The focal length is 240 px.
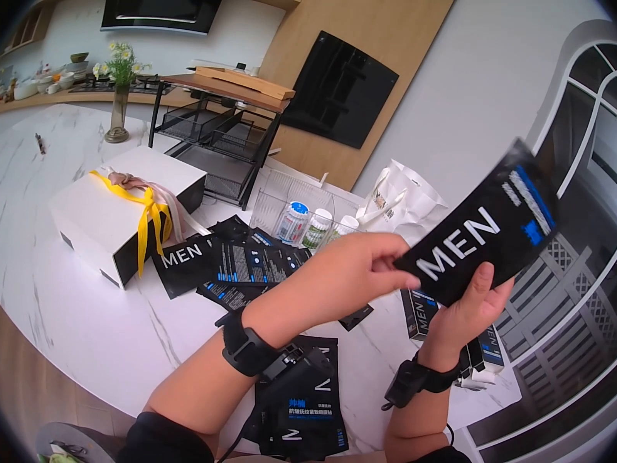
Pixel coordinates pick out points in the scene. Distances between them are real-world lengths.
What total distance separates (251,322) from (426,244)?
0.504 ft

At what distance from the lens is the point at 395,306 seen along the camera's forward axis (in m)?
0.523

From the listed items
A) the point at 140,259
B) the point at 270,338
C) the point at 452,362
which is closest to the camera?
the point at 270,338

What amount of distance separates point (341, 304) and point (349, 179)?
1.637 metres

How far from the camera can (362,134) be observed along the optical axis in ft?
5.116

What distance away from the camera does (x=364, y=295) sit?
0.175m

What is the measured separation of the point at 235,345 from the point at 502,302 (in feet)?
0.794

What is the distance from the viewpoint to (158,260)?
0.353m

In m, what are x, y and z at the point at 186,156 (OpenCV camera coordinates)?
(-0.389, -0.236, 0.653)

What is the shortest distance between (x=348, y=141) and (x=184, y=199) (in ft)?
4.912

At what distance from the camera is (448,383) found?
0.679 feet

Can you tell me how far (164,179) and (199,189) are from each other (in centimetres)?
10.4

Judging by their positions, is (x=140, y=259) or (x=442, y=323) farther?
(x=140, y=259)

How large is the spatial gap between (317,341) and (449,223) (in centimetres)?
28.8

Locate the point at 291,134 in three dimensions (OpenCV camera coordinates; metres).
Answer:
(-0.104, -0.589, 1.358)

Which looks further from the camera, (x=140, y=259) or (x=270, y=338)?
(x=140, y=259)

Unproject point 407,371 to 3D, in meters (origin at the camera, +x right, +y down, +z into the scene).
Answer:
(0.102, 0.146, 0.200)

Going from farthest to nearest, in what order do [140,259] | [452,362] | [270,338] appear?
[140,259] > [452,362] > [270,338]

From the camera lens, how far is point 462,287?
0.600 feet

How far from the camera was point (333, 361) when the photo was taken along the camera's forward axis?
342 millimetres

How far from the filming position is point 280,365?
0.175m

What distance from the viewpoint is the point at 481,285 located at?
162mm
